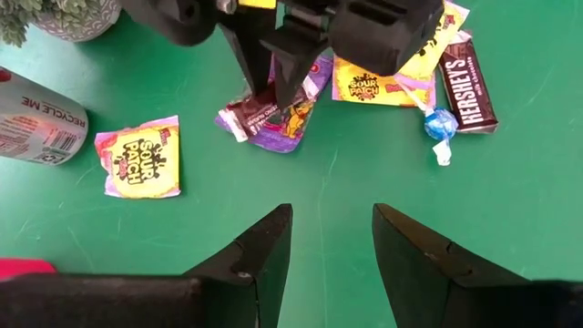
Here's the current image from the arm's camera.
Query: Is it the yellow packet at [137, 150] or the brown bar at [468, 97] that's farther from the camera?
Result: The yellow packet.
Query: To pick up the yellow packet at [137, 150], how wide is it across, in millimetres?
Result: 61 millimetres.
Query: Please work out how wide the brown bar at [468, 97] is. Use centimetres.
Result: 2.8 centimetres.
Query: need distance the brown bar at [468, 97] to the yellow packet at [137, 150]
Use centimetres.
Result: 26.7 centimetres.
